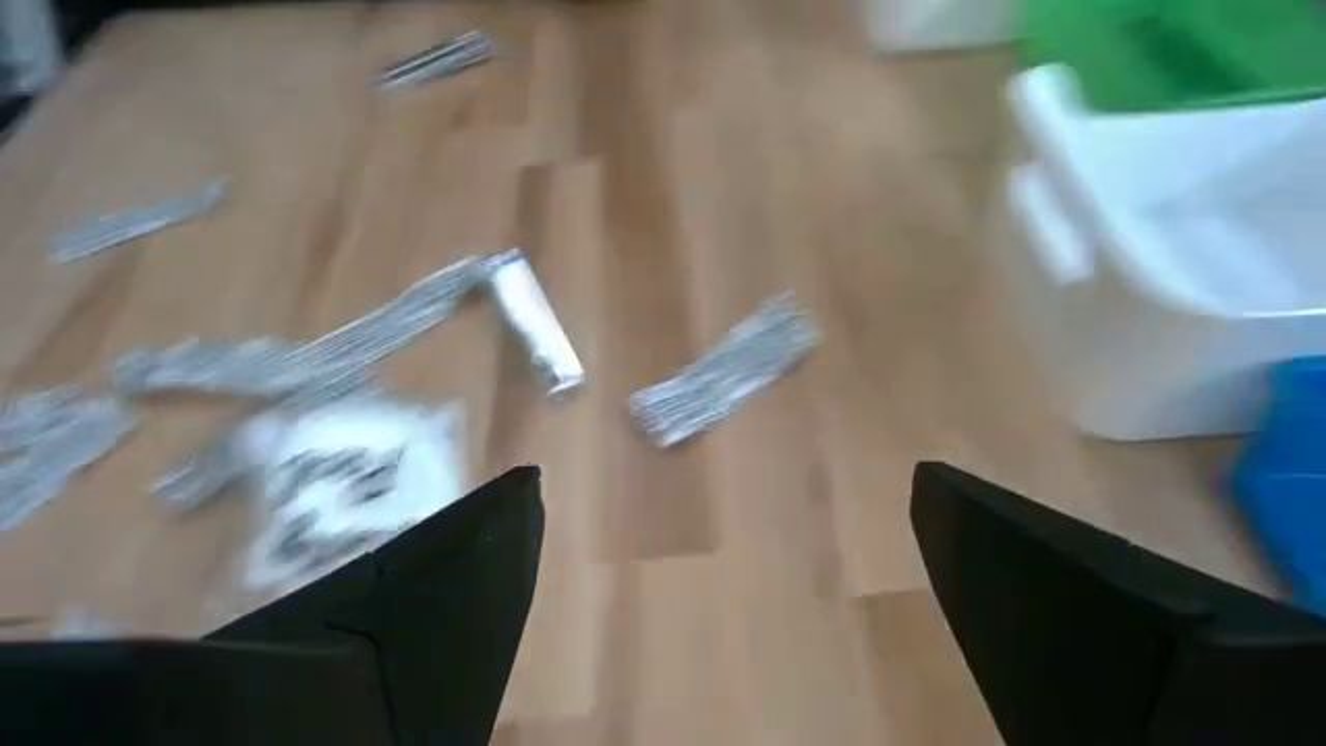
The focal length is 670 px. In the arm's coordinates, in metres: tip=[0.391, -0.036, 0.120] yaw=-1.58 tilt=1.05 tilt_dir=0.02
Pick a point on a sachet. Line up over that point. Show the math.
Sachet: at (726, 369)
Spot straight below the gripper: (731, 693)
Error right in the picture ≈ 0.004 m
Error up in the picture ≈ 0.123 m
Picture right, in the arm's axes = (cos(yaw), sin(yaw)) = (cos(-1.58), sin(-1.58)) = (-0.009, -1.000)
Picture up, in the arm's axes = (-sin(yaw), cos(yaw)) = (1.000, -0.009)
Move = error right × picture right + error up × picture up = 0.004 × (-0.009, -1.000) + 0.123 × (1.000, -0.009) = (0.123, -0.005) m
New position = tip + move = (0.391, -0.036) + (0.123, -0.005) = (0.514, -0.041) m
Distance to move = √(0.123² + (-0.005)²) = 0.123 m
Already lined up (within 0.02 m)? 0.123 ≥ 0.02, so no
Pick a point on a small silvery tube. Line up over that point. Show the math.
Small silvery tube: at (535, 334)
Spot straight below the gripper: (731, 693)
Error right in the picture ≈ -0.076 m
Error up in the picture ≈ 0.139 m
Picture right, in the arm's axes = (cos(yaw), sin(yaw)) = (cos(-1.58), sin(-1.58)) = (-0.009, -1.000)
Picture up, in the arm's axes = (-sin(yaw), cos(yaw)) = (1.000, -0.009)
Move = error right × picture right + error up × picture up = -0.076 × (-0.009, -1.000) + 0.139 × (1.000, -0.009) = (0.140, 0.075) m
New position = tip + move = (0.391, -0.036) + (0.140, 0.075) = (0.531, 0.039) m
Distance to move = √(0.140² + 0.075²) = 0.159 m
Already lined up (within 0.02 m)? 0.159 ≥ 0.02, so no
